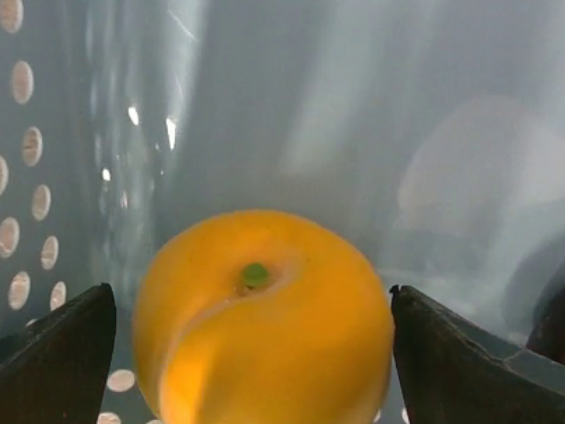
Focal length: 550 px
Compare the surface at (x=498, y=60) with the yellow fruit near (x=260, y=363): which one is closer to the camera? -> The yellow fruit near (x=260, y=363), I think.
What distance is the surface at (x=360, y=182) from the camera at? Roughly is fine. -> About 15 centimetres.
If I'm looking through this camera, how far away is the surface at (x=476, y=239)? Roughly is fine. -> I'd estimate 15 centimetres.
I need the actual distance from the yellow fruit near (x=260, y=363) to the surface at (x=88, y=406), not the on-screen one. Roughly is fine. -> I get 4 centimetres.
